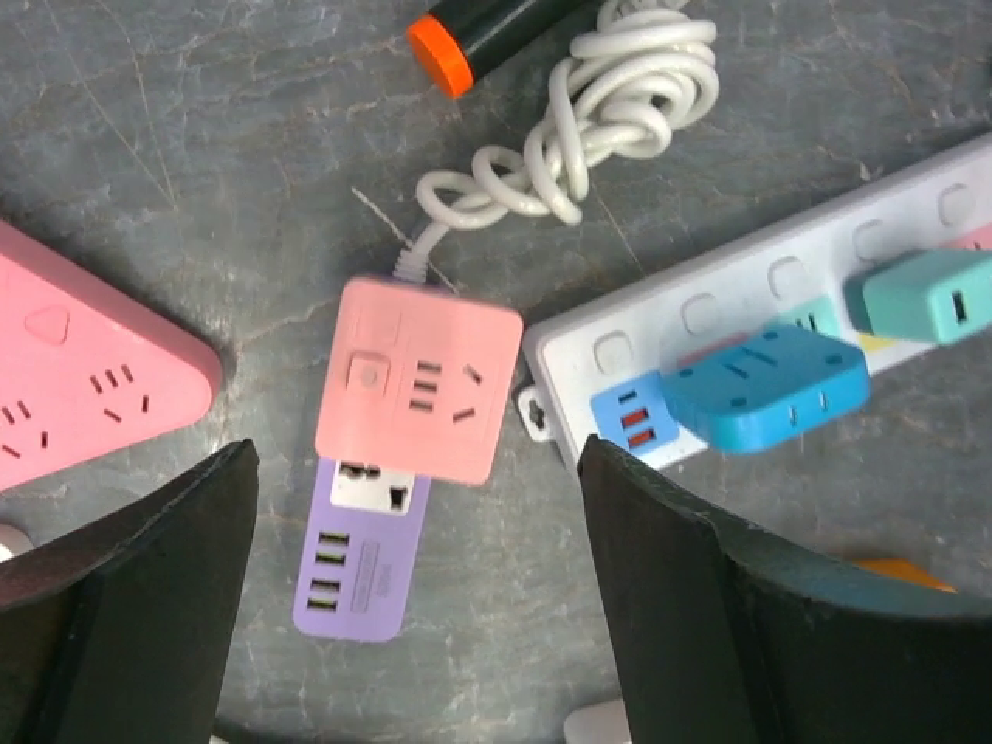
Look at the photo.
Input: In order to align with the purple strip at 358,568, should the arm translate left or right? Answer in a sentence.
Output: Horizontally, the purple strip at 358,568 is offset from the gripper to the left.
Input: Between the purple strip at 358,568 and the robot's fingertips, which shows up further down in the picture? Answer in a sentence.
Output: The purple strip at 358,568 is further down in the picture.
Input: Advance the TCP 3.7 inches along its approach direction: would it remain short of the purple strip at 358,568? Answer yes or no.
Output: No
